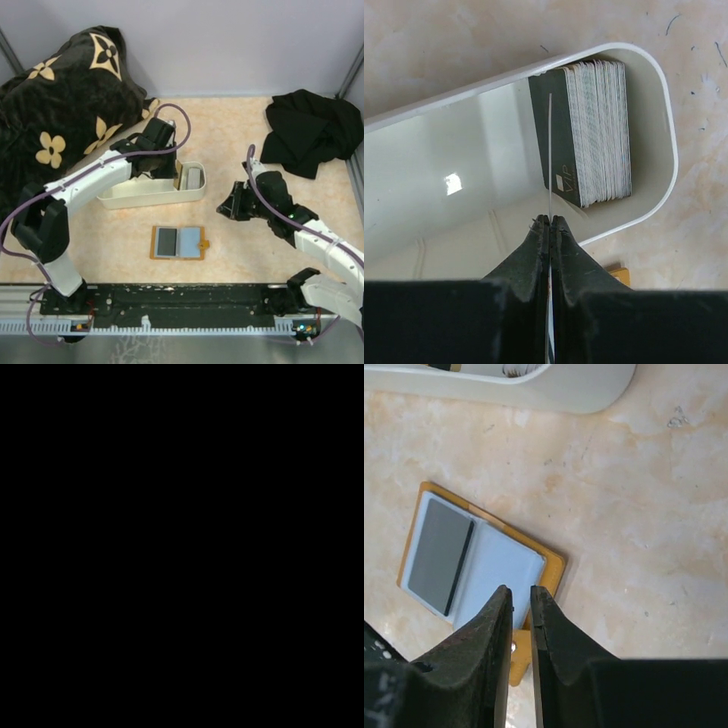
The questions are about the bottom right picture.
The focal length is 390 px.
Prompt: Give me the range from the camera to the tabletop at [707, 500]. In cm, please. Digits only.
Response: 20.9

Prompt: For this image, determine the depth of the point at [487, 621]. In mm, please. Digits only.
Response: 102

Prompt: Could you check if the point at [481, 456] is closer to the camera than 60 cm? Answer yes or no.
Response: yes

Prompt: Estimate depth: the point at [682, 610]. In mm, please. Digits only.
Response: 220

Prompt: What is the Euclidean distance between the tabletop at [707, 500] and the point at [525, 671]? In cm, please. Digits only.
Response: 17.0

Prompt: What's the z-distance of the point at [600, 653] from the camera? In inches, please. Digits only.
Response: 3.4

